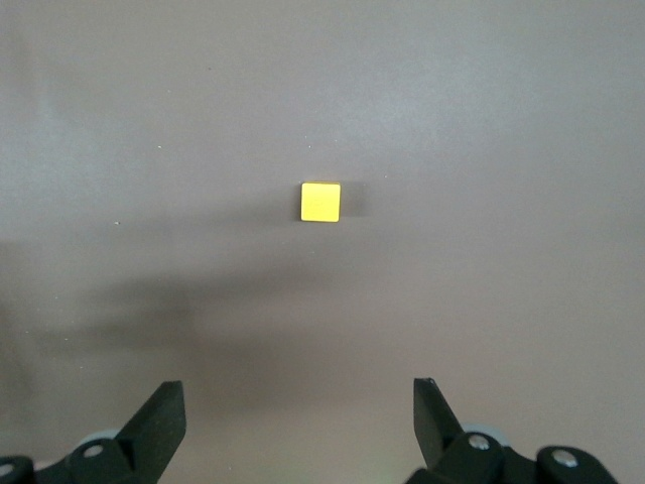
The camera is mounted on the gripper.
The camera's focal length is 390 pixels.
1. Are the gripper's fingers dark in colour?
Yes, they are black.
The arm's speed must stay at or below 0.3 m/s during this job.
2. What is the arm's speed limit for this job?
0.3 m/s
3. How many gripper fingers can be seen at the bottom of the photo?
There are two gripper fingers.
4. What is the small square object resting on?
It is resting on a plain grey surface.
5. From where this photo was taken, how far away is the yellow block at (319, 202) (inches)? Round it.
about 20 inches
6. I'd like the distance from the camera to the point at (388, 287). I need it in inches. Round it.
about 23 inches
